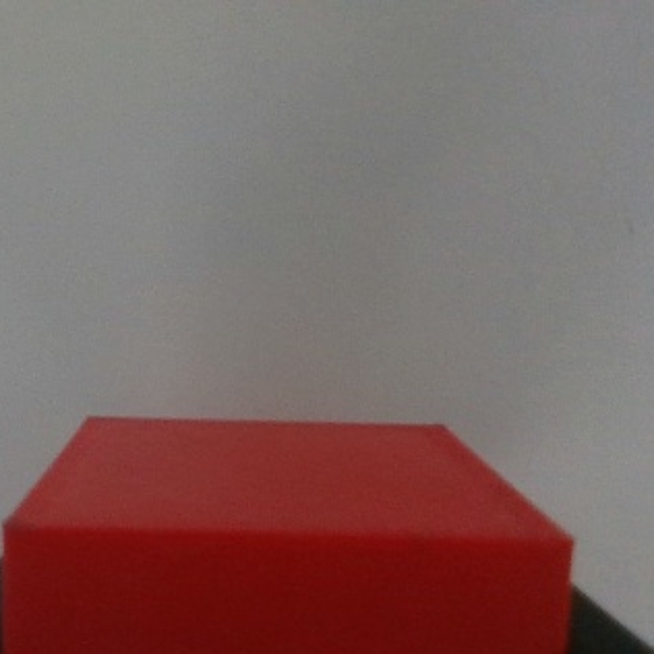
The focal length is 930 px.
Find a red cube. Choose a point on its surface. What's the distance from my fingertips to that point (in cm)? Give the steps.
Where the fingertips would meet: pixel (261, 619), depth ~ 11.9 cm
Red cube: pixel (286, 580), depth ~ 9.0 cm
Forward = object depth - fingertip depth = 9.0 - 11.9 = -2.9 cm
Right of the fingertips ~ 0.1 cm
Down from the fingertips ~ -1.1 cm
Straight-line distance = sqrt(forward**2 + right**2 + down**2) = sqrt((-2.9)**2 + 0.1**2 + (-1.1)**2) = 3.1 cm
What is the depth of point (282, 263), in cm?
17.1
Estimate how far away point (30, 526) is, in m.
0.089
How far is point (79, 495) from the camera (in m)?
0.102
